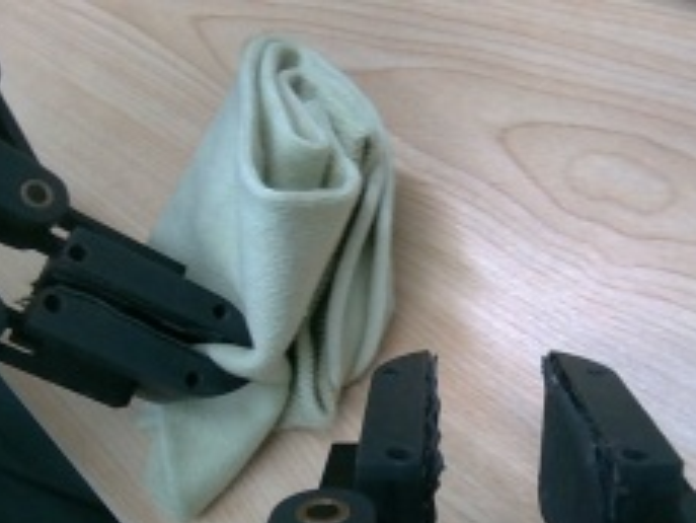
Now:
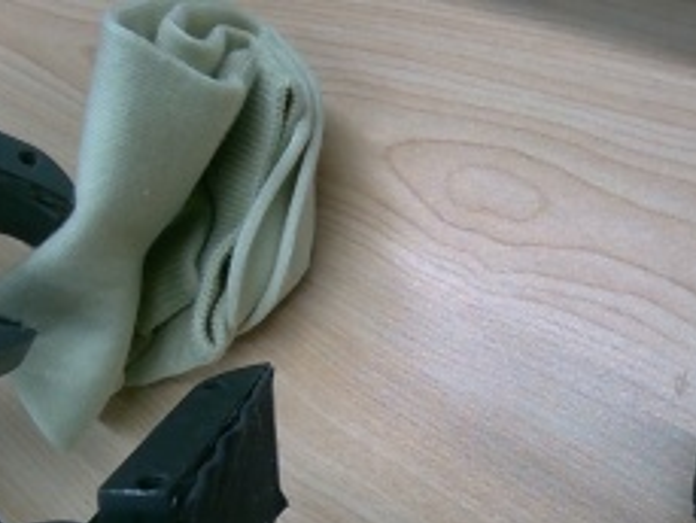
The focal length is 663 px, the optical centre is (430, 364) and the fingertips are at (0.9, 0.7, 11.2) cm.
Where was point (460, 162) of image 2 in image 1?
[582, 148]
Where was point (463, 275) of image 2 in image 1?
[581, 266]
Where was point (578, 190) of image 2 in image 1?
out of view
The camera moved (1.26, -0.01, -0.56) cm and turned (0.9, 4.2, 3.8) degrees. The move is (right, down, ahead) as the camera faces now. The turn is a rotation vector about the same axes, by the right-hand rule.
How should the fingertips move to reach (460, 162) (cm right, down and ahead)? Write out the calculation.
In image 1: (582, 148)
Lens distortion: small
Corrected for the turn = (582, 148) rotated by (-0.9, -4.2, -3.8) degrees = (517, 154)
Parallax in x = 517 − 460 = 57 px
Pixels from centre = 517 − 430 = 87 px
Depth = (focal length × move right − pixels from centre × move ahead) / parallax = (663 × 1.26 − 87 × (-0.56)) / 57 = (835.38 − (-48.72)) / 57 = 884.1 / 57 = 15.5 cm
Right of the camera = (x − centre x) × depth / focal length = (460 − 430) × 15.5 / 663 = 0.7 cm
Down from the camera = (y − centre y) × depth / focal length = (162 − 364) × 15.5 / 663 = -4.7 cm
From the fingertips = (right, down, depth) − fingertips = (0.7, -4.7, 15.5) − (0.9, 0.7, 11.2) = (-0.2, -5.4, 4.3) cm
Between the fingers? no
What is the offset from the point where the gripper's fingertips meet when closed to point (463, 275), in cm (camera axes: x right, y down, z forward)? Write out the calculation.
In image 1: (581, 266)
Lens distortion: small
Corrected for the turn = (581, 266) rotated by (-0.9, -4.2, -3.8) degrees = (524, 270)
Parallax in x = 524 − 463 = 61 px
Pixels from centre = 524 − 430 = 94 px
Depth = (focal length × move right − pixels from centre × move ahead) / parallax = (663 × 1.26 − 94 × (-0.56)) / 61 = (835.38 − (-52.64)) / 61 = 888.02 / 61 = 14.6 cm
Right of the camera = (x − centre x) × depth / focal length = (463 − 430) × 14.6 / 663 = 0.7 cm
Down from the camera = (y − centre y) × depth / focal length = (275 − 364) × 14.6 / 663 = -2.0 cm
From the fingertips = (right, down, depth) − fingertips = (0.7, -2.0, 14.6) − (0.9, 0.7, 11.2) = (-0.2, -2.7, 3.4) cm
Between the fingers? no
